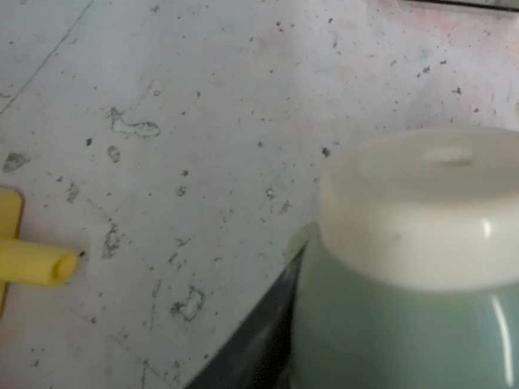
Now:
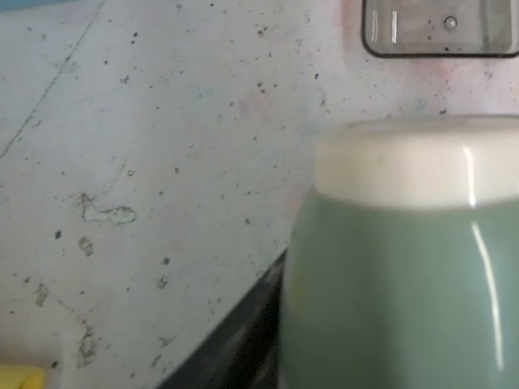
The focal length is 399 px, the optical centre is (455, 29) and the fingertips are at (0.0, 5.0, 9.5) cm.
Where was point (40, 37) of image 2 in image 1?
out of view
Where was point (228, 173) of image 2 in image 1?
[245, 100]
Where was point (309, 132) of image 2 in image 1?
[321, 71]
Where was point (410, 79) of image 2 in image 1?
[416, 30]
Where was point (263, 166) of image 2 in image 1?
[277, 97]
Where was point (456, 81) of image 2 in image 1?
[457, 36]
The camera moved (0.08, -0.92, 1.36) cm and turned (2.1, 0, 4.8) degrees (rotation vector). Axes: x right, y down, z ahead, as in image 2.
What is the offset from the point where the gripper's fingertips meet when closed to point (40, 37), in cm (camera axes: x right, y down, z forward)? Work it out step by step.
Same point in image 1: out of view, so can't triangulate
Depth ≈ 15.2 cm
Right of the camera = (x - centre x) × depth / focal length = (40 - 455) × 15.2 / 399 = -15.8 cm
Down from the camera = (y - centre y) × depth / focal length = (37 - 29) × 15.2 / 399 = 0.3 cm
Offset = (right, down, depth) - fingertips = (-15.8, 0.3, 15.2) - (0.0, 5.0, 9.5) = (-15.8, -4.7, 5.7) cm
Between the fingers? no
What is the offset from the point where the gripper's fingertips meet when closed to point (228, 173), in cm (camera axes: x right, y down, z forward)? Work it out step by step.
Same point in image 1: (245, 100)
Lens distortion: small, but non-square pixels can throw off triangulation
Depth ≈ 14.1 cm
Right of the camera ≈ -8.0 cm
Down from the camera ≈ 4.8 cm
Offset = (right, down, depth) - fingertips = (-8.0, 4.8, 14.1) - (0.0, 5.0, 9.5) = (-8.0, -0.2, 4.6) cm
Between the fingers? no
